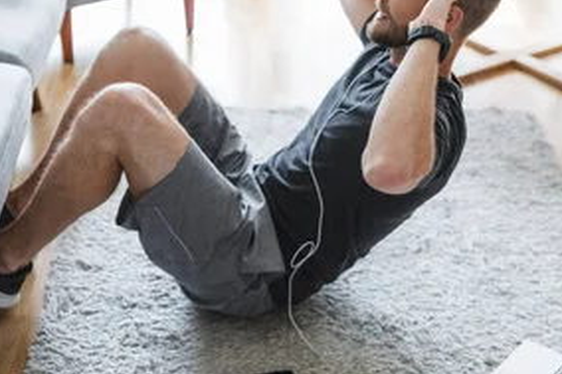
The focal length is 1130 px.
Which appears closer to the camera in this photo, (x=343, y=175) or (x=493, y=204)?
(x=343, y=175)

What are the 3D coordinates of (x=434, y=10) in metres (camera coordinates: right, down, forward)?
(0.28, -0.32, 2.10)

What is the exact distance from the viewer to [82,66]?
11.8 feet

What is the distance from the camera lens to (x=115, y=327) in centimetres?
239

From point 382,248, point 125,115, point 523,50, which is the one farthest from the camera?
point 523,50

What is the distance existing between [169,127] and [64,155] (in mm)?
225

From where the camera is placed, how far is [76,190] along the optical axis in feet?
7.28

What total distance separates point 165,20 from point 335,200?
189cm

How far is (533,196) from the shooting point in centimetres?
294

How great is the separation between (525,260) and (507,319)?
26cm

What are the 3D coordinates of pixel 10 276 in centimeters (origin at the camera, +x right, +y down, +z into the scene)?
(-57, 19, 237)

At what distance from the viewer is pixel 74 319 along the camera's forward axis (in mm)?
2409

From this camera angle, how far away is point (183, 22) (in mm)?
3937

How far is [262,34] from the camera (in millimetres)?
3876

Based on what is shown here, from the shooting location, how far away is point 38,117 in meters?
3.25

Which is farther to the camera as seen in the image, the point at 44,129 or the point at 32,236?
the point at 44,129

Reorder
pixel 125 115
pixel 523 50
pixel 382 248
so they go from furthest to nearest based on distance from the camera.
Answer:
pixel 523 50
pixel 382 248
pixel 125 115

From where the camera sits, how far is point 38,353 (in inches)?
90.6

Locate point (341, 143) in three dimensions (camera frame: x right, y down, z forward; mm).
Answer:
(116, -84, 2211)

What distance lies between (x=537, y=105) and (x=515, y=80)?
0.19 metres

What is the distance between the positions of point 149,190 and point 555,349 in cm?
92

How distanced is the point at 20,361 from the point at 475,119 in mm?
1592

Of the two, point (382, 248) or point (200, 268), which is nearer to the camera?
point (200, 268)
